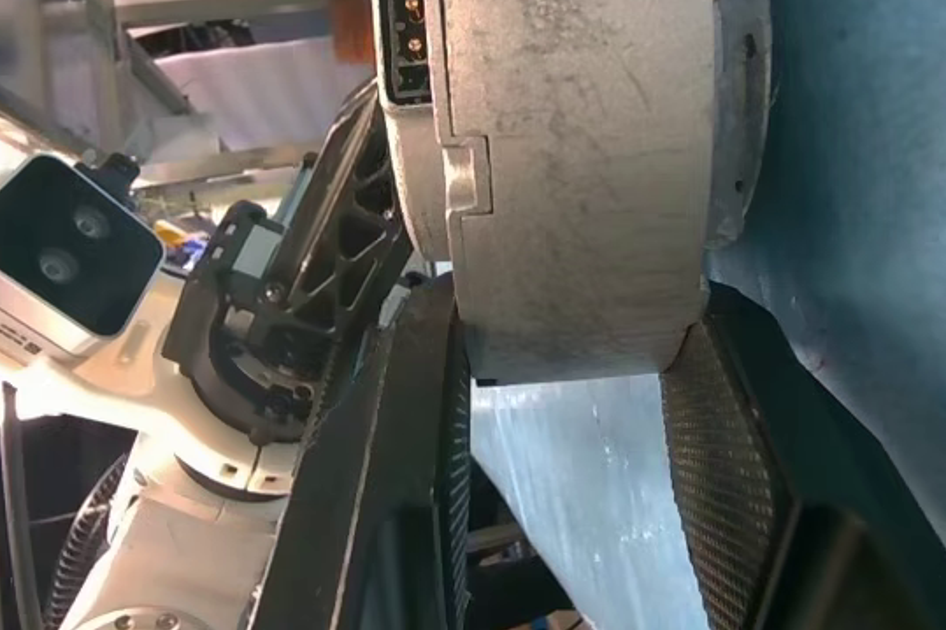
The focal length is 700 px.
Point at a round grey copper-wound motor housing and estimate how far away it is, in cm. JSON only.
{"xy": [578, 137], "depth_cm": 6.8}
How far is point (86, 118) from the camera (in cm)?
88.5
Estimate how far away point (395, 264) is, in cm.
15.0
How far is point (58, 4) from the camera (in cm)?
88.0
